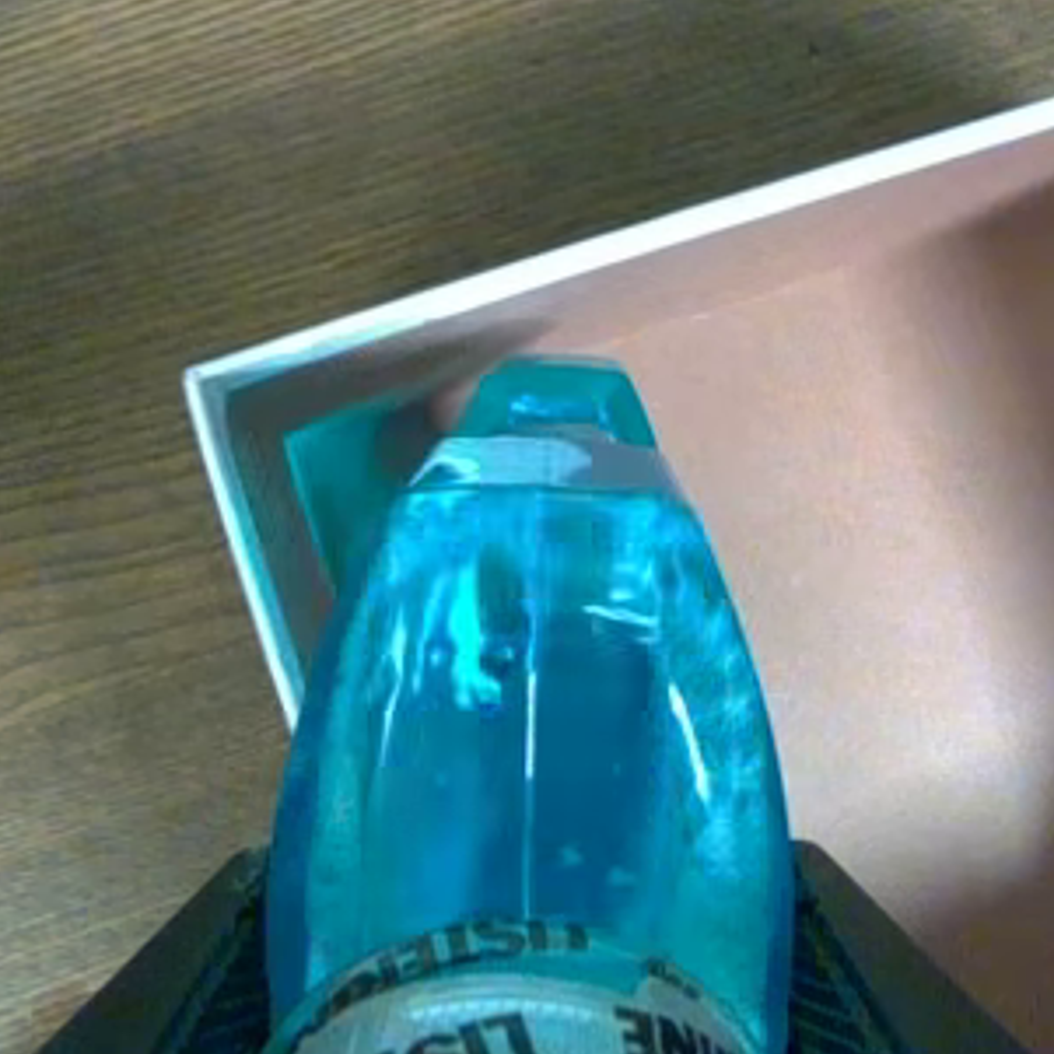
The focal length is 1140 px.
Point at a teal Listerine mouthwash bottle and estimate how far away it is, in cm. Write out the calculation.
Pixel: (519, 712)
Opposite edges: (292, 745), (772, 745)
Apparent size = 772 − 292 = 480 px
Real size ≈ 3.5 cm
Depth = focal length × real size ÷ apparent size = 1140 × 3.5 ÷ 480 = 8.3 cm
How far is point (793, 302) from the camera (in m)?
0.244
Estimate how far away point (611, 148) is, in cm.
24.4
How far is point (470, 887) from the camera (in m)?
0.074
